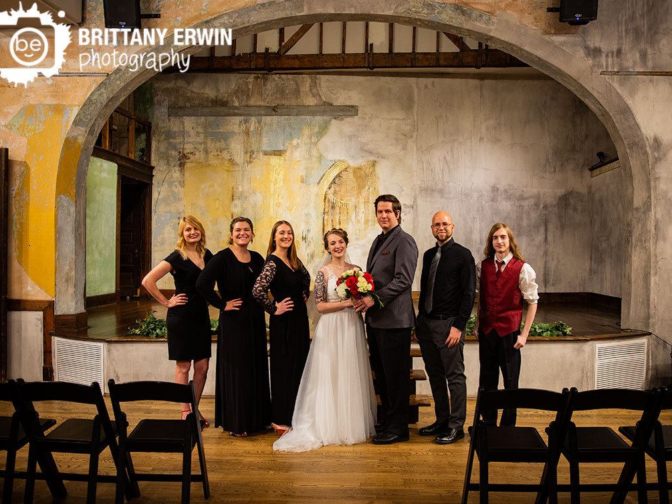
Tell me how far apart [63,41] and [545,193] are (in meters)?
9.45

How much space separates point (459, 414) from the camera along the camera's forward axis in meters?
4.24

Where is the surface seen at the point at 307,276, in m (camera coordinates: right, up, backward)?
(-0.23, -0.20, -4.45)

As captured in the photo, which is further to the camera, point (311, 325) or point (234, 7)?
point (311, 325)

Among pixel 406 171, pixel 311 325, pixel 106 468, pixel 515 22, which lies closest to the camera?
pixel 106 468

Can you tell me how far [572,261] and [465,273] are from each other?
8594 millimetres

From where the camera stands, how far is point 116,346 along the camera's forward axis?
575 centimetres

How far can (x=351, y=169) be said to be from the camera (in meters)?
11.7

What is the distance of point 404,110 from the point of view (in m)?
11.7

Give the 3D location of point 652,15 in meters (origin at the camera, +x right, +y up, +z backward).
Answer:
(3.32, 2.47, -5.76)

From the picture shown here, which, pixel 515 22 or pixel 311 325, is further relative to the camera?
pixel 311 325

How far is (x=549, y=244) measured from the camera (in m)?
11.7

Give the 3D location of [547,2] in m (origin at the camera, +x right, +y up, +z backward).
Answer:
(2.19, 2.58, -5.68)

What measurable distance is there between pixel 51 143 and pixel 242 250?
9.42ft

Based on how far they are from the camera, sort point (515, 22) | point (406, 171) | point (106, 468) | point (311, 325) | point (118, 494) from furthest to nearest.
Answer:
point (406, 171)
point (311, 325)
point (515, 22)
point (106, 468)
point (118, 494)

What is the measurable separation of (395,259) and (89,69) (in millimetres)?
3998

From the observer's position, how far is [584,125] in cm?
1171

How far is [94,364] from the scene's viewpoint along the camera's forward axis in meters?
5.74

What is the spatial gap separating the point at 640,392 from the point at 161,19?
5.50 metres

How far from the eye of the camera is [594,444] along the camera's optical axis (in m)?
2.90

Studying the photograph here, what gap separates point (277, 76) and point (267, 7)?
20.1 ft

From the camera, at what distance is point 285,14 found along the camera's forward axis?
18.8 ft

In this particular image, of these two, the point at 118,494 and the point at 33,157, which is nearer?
the point at 118,494
